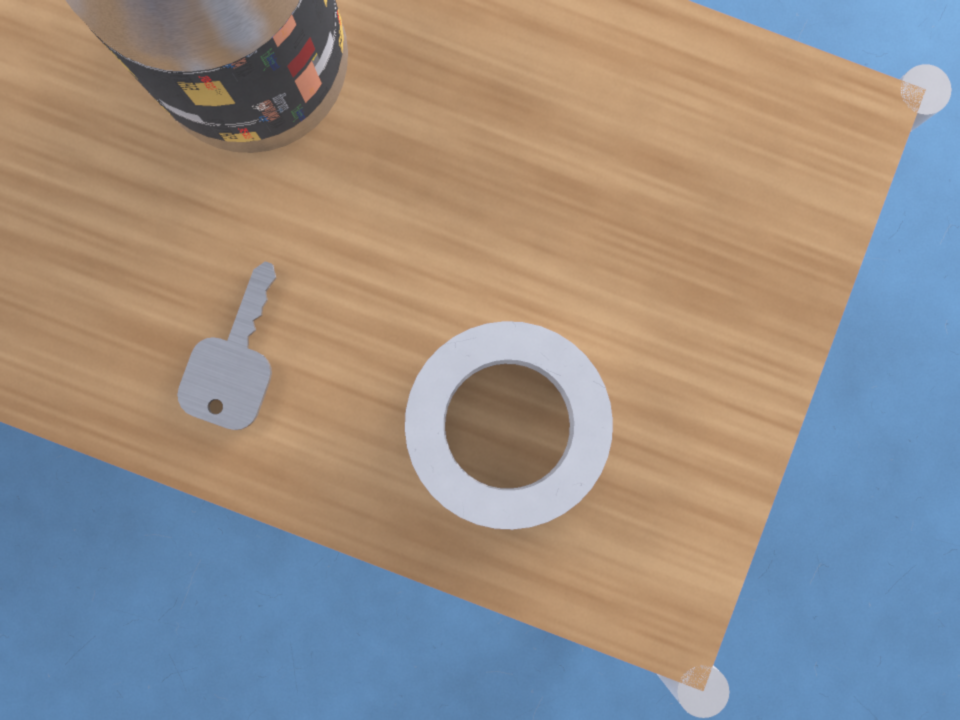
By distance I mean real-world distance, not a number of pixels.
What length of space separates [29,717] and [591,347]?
430 mm

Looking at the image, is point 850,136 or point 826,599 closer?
point 850,136

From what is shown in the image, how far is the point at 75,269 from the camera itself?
40.6cm

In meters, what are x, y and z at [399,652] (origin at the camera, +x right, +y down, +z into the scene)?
(-0.037, 0.135, 0.725)

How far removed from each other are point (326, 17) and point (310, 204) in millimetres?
64

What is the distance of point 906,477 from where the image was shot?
0.730 meters

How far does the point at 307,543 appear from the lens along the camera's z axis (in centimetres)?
72.8

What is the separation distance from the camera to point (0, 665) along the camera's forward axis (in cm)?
72.5

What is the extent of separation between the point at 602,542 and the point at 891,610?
368mm

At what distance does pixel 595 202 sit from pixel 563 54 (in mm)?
39

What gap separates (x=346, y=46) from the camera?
404 millimetres

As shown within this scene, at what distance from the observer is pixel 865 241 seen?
0.406 m

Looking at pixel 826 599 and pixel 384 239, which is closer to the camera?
pixel 384 239

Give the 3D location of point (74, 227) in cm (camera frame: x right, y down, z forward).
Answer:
(-10.4, -3.4, 40.6)

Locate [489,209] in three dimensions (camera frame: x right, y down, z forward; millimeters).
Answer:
(2, -39, 407)

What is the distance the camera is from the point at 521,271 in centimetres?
40.6

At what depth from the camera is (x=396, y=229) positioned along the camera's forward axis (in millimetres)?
406

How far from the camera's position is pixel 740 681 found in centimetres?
72.5

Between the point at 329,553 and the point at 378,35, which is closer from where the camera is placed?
the point at 378,35

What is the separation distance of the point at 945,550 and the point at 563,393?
0.395 meters

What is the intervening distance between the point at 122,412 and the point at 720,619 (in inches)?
6.36
